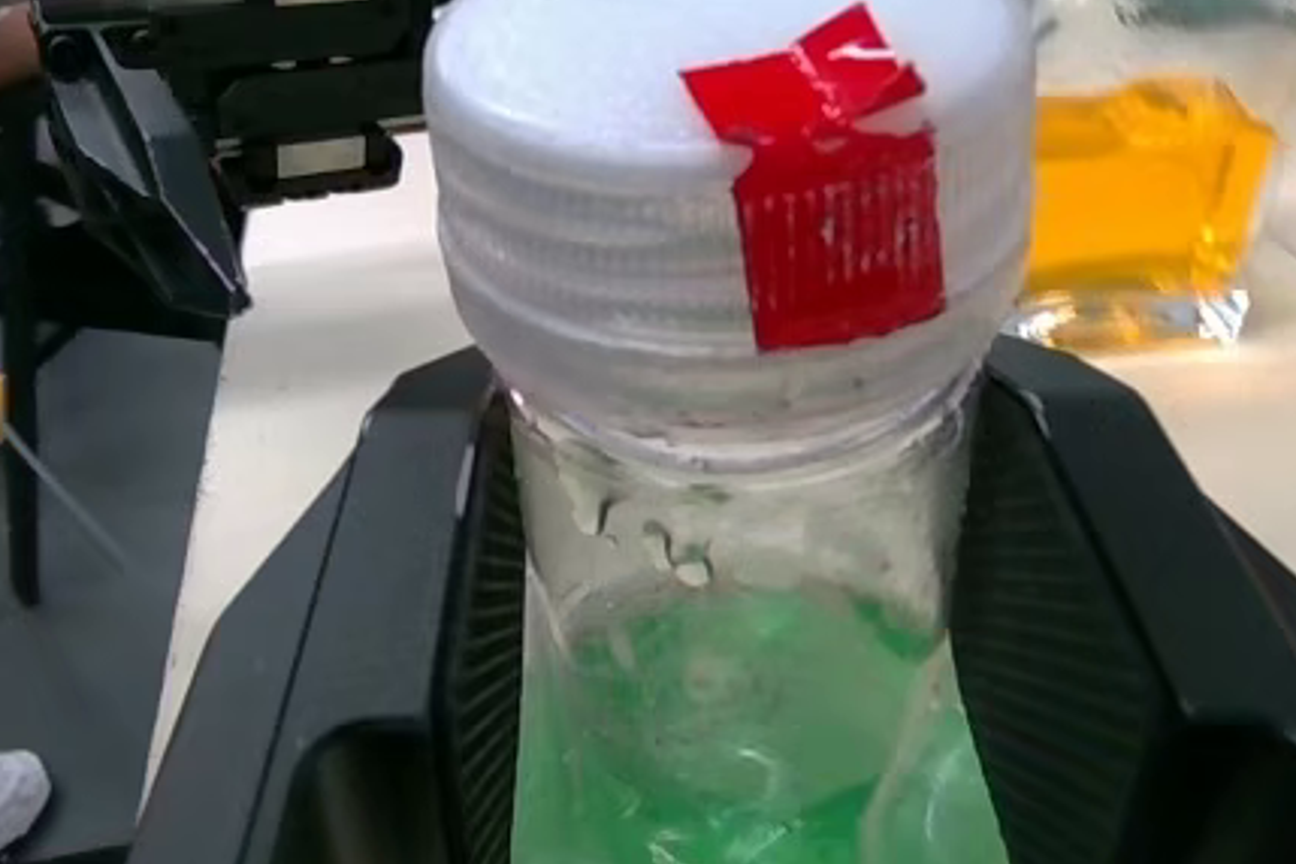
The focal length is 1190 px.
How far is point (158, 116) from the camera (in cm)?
19.8
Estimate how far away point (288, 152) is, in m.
0.23
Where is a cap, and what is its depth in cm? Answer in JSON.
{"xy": [726, 128], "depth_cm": 6.0}
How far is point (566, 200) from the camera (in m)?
0.06
